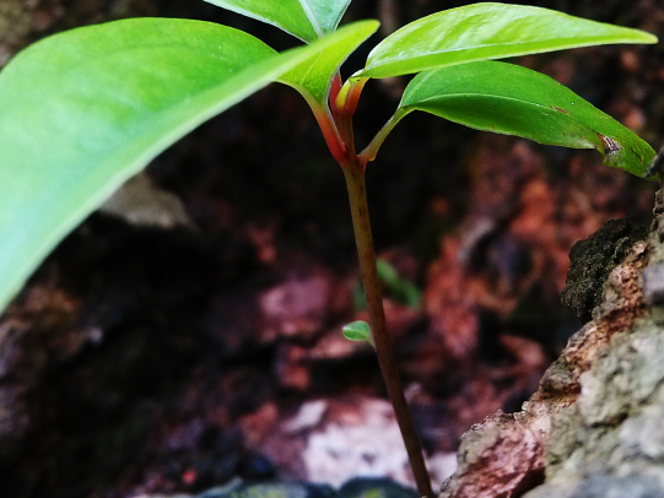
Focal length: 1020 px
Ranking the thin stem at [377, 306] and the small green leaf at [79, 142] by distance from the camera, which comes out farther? It would be the thin stem.
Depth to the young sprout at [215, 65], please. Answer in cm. The camera is 13.1 cm from the young sprout at [215, 65].
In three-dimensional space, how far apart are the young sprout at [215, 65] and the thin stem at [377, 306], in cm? Looks like 5.1 cm.
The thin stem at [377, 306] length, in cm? It's about 6.0 cm long.
